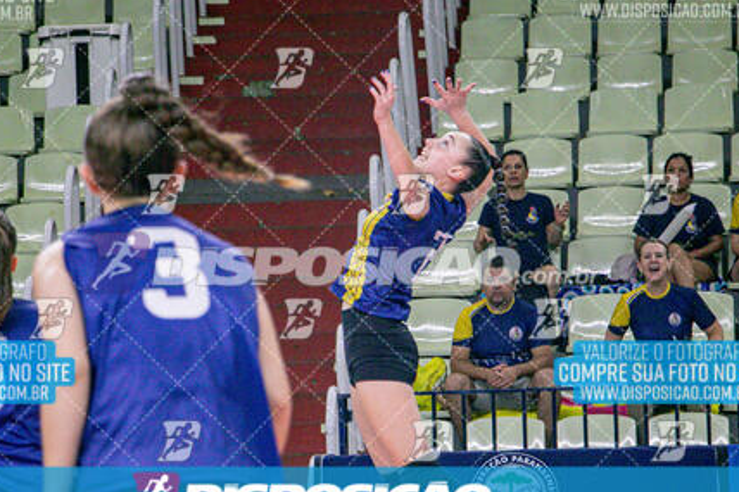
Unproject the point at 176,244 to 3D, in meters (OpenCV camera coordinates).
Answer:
(-0.39, 0.00, 3.05)

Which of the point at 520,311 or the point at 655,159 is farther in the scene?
the point at 655,159

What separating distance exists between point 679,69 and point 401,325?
512cm

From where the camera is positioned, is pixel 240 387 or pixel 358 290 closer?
pixel 240 387

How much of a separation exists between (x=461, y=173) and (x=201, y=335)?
3.42 meters

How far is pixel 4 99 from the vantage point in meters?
10.8

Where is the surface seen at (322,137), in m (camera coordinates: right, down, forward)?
(-0.33, -0.76, 10.55)

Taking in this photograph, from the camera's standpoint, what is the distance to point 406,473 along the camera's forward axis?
681 centimetres

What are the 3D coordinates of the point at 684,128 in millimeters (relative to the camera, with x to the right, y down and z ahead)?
(2103, -785, 10228)

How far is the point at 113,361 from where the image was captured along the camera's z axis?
297 cm

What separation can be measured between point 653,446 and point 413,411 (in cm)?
140

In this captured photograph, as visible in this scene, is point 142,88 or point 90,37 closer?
point 142,88

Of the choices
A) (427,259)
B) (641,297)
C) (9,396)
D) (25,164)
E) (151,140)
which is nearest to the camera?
(151,140)

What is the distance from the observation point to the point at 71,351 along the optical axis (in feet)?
9.55

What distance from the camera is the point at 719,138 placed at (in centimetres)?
1006

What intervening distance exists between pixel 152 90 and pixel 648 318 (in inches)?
223

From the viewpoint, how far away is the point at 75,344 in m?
2.91

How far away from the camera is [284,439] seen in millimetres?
3049

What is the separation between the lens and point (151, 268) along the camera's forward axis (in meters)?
3.02

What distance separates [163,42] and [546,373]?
408cm

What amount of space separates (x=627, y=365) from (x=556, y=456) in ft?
3.68

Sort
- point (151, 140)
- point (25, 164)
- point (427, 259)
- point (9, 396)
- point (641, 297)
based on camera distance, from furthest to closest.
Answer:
point (25, 164)
point (641, 297)
point (427, 259)
point (9, 396)
point (151, 140)

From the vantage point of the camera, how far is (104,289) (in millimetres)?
2969
